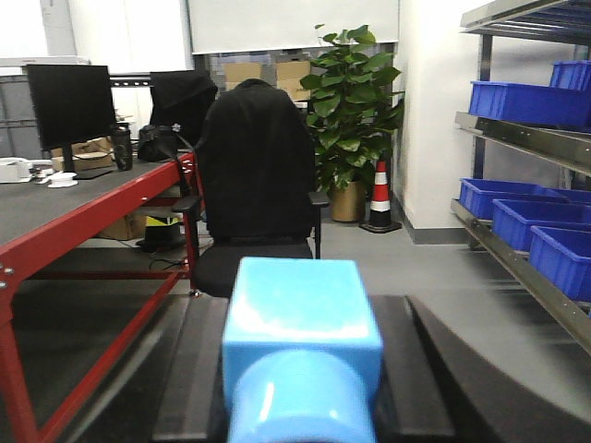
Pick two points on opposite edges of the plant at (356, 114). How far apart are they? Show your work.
Actual size ≈ 109.4 cm
Endpoints: (342, 31), (368, 185)
Size in the image = sqrt((368 - 342)^2 + (185 - 31)^2) = 156 px
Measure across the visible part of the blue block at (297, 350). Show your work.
Actual size ≈ 2.7 cm
Endpoints: (223, 350), (381, 350)
Size in the image = 381 - 223 = 158 px
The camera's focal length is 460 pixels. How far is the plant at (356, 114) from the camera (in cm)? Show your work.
Distance from the camera = focal length * actual size / size in the image = 460 * 109.4 / 156 = 322.6 cm
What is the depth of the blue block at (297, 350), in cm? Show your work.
Distance from the camera = focal length * actual size / size in the image = 460 * 2.7 / 158 = 7.9 cm
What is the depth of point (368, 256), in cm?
285.8
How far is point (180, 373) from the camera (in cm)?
8.2
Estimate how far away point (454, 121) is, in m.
2.733
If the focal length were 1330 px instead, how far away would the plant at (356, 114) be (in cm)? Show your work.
Distance from the camera = focal length * actual size / size in the image = 1330 * 109.4 / 156 = 932.7 cm
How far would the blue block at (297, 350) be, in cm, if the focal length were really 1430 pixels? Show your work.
Distance from the camera = focal length * actual size / size in the image = 1430 * 2.7 / 158 = 24.4 cm
